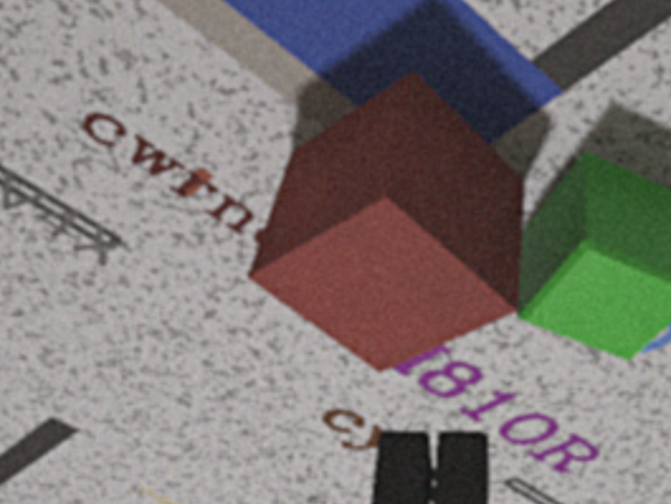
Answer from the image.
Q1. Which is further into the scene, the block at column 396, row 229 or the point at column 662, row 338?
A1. the point at column 662, row 338

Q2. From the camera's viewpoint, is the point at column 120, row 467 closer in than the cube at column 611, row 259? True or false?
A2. false

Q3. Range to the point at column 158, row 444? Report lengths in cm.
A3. 31.1 cm

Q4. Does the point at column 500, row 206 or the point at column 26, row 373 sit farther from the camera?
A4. the point at column 26, row 373

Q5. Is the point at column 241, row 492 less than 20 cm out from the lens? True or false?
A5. false

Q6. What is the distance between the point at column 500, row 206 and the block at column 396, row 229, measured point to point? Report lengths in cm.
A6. 3.2 cm

